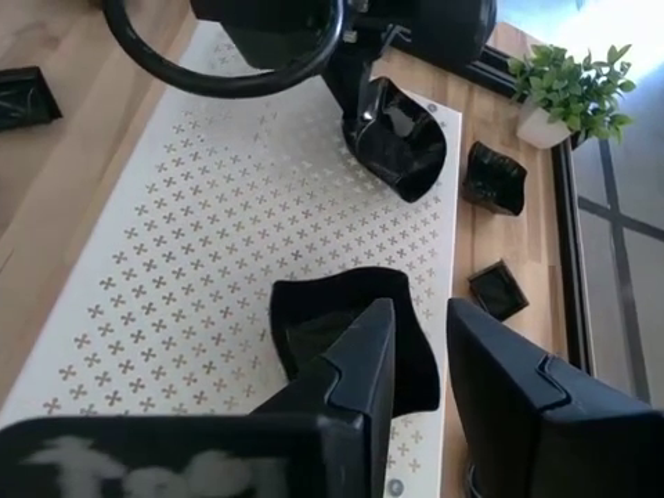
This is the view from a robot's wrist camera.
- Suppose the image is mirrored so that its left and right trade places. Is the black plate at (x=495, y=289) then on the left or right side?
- Left
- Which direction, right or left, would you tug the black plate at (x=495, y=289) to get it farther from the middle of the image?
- Right
